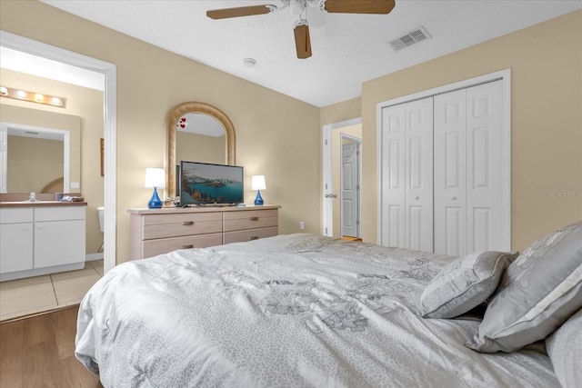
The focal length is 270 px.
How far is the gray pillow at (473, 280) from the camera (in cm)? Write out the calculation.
Edge pixels: (421, 316), (517, 253)
Actual size ≈ 33.8 cm
Size in the image = √((517 - 421)² + (316 - 253)²) = 115 px
Distance = focal length × actual size / size in the image = 270 × 33.8 / 115 = 79.4 cm
